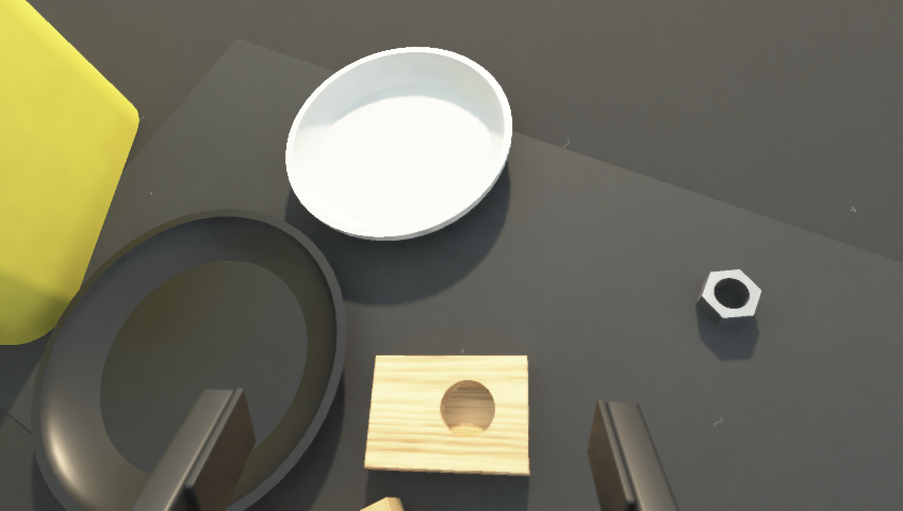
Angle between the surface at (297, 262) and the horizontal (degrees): 32
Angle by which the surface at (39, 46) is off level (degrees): 90
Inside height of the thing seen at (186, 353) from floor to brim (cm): 1.2
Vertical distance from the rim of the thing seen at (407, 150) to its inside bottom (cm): 1.4
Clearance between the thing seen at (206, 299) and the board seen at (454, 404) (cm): 1.2
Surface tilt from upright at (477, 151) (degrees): 90
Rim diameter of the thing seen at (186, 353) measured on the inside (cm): 13.4
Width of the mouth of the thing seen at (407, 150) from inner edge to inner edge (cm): 10.5
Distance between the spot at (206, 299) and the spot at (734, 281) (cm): 23.2
